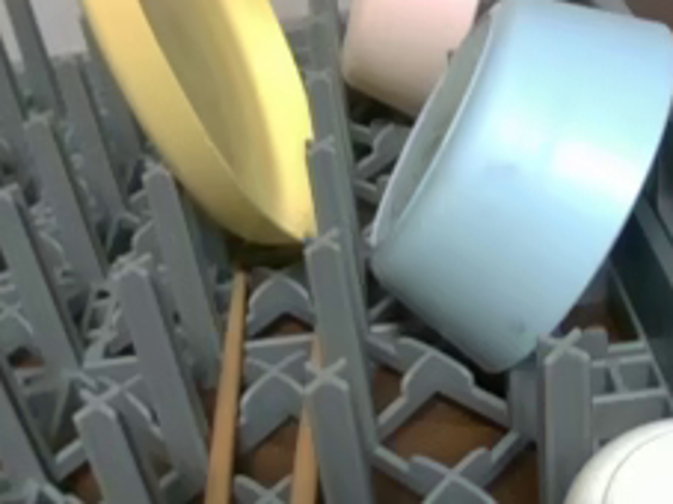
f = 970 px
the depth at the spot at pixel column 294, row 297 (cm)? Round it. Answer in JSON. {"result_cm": 37}
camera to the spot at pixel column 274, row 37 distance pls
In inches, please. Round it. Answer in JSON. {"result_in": 17}
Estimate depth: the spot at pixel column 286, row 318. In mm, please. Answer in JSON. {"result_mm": 371}
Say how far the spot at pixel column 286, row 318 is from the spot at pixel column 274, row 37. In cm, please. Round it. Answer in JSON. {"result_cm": 13}
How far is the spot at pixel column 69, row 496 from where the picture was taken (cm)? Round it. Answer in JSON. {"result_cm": 30}
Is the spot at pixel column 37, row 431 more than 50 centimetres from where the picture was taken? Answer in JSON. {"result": false}
